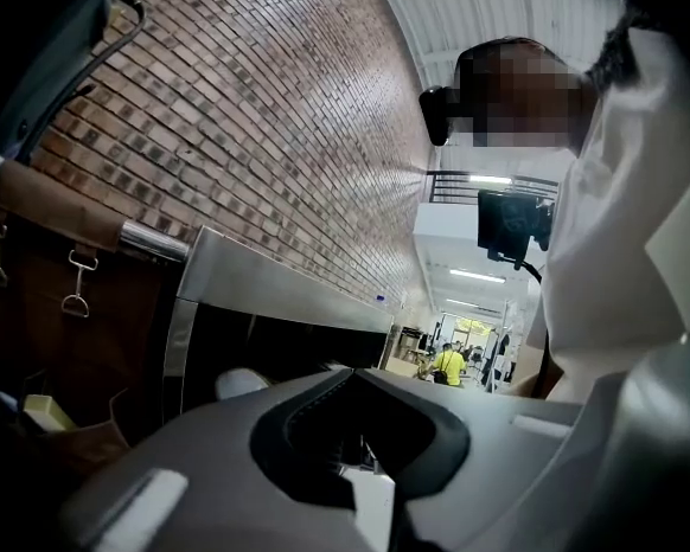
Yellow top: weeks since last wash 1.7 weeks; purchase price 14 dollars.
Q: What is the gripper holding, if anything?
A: Nothing that can be seen
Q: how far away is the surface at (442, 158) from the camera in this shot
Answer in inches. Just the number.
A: 152.1
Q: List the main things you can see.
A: Brick wall, two people, metal-edged unit, ceiling lights, railing, gripper
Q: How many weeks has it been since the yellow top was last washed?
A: 1.7 weeks
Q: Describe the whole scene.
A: The view is tilted and looks along a brick wall inside a large room with a white ceiling and strip lights. A person in a white top, with their face blurred out, is close by on the right, and someone in a yellow top is further back. Parts of a grey and black gripper fill the bottom of the view, and a metal-edged unit stands against the wall.
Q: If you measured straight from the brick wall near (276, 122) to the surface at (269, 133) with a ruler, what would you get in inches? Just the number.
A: 2.9
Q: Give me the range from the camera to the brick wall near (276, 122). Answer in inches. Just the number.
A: 25.4
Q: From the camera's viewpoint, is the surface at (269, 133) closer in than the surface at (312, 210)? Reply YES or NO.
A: YES
